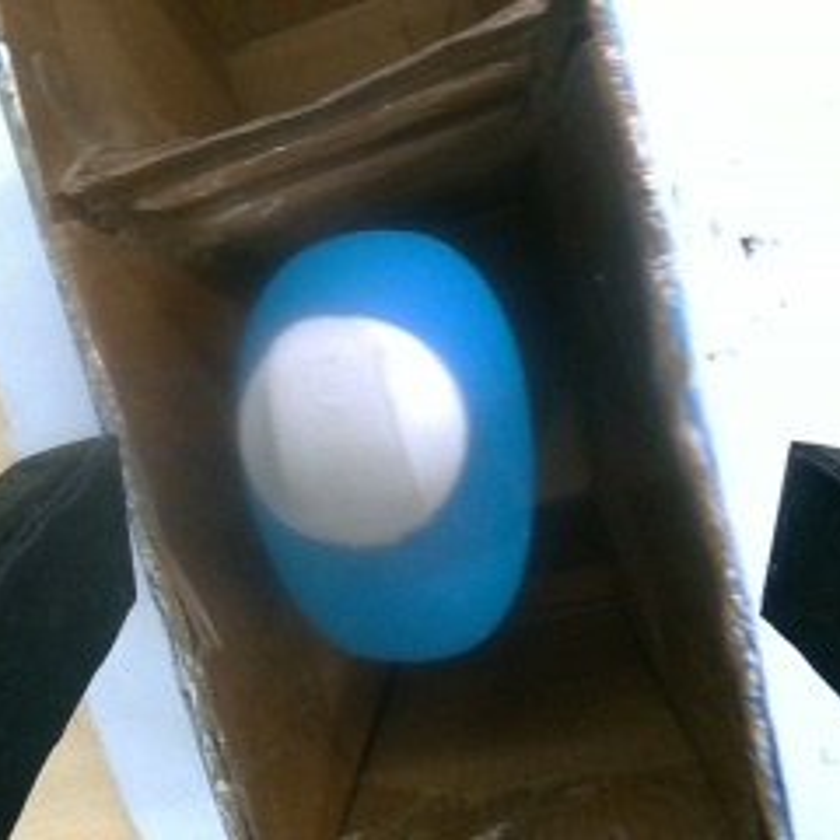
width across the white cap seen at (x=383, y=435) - 3 cm
